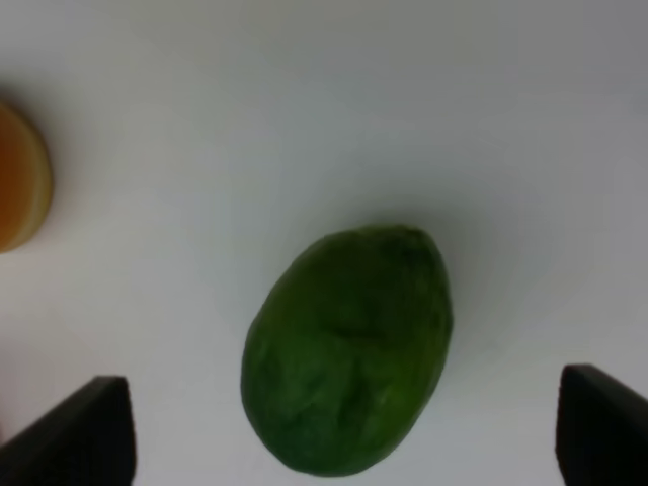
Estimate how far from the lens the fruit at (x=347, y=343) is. 162 millimetres
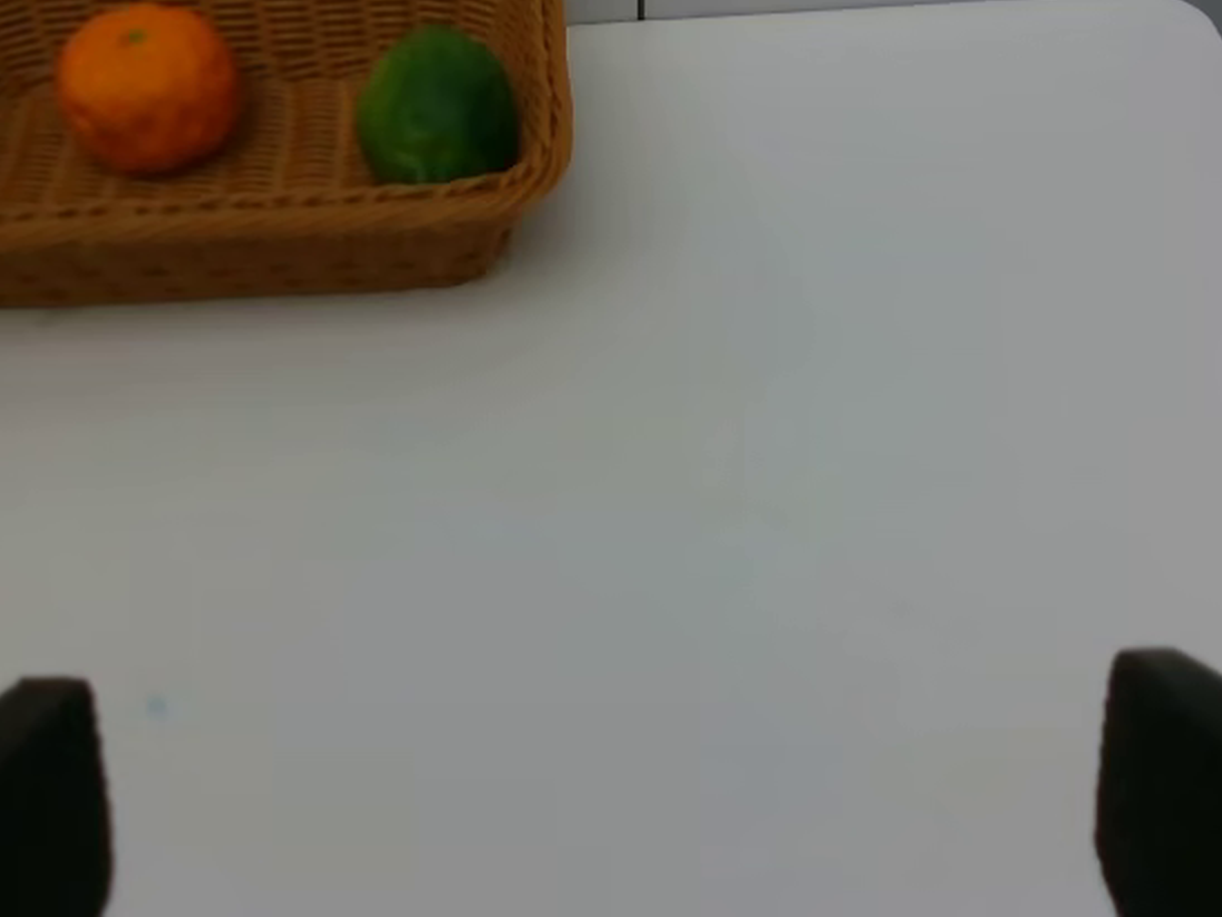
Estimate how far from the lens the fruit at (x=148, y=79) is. 544 millimetres
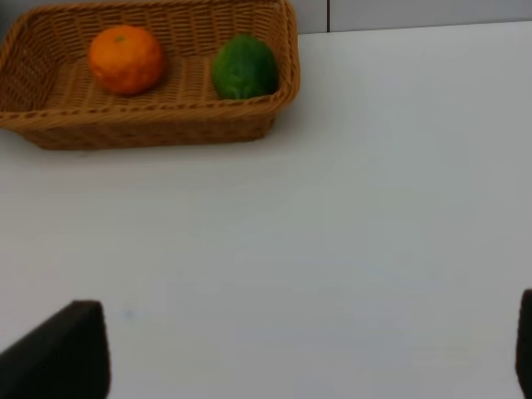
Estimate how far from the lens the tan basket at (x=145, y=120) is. 476 millimetres
